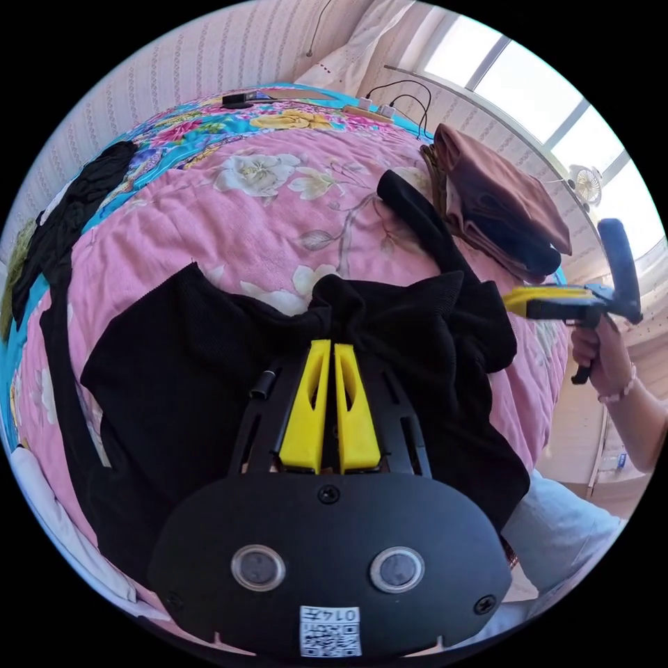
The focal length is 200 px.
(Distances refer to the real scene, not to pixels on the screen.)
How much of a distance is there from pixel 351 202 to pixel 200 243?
19.0 centimetres

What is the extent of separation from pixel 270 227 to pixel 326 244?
0.214ft

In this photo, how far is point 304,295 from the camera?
0.182 m

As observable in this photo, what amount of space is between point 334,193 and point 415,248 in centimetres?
13.1

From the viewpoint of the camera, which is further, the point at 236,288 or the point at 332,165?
the point at 332,165

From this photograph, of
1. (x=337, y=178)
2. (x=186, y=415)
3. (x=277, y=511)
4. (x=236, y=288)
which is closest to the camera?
(x=277, y=511)

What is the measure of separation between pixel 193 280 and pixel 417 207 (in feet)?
0.914

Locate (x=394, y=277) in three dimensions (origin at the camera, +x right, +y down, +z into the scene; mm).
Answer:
(65, -72, 211)

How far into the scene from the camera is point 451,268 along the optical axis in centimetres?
22.0

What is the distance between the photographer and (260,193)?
0.626ft

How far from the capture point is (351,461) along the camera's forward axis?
60mm

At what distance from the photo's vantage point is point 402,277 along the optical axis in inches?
8.43

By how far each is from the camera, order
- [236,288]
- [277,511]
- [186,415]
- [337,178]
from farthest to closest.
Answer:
[337,178] → [236,288] → [186,415] → [277,511]

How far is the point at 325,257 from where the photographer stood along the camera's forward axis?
196 millimetres

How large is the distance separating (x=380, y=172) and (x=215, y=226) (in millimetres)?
285

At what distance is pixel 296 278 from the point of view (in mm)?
184

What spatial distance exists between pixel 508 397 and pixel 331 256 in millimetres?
298

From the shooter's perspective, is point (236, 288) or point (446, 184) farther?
point (446, 184)

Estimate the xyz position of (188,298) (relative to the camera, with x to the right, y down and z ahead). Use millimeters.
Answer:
(-126, -37, 137)

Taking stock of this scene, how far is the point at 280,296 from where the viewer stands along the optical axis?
176 millimetres

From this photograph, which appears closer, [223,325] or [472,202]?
[223,325]

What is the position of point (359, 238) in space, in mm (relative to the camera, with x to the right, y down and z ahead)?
(27, -121, 211)

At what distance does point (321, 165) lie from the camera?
0.756ft
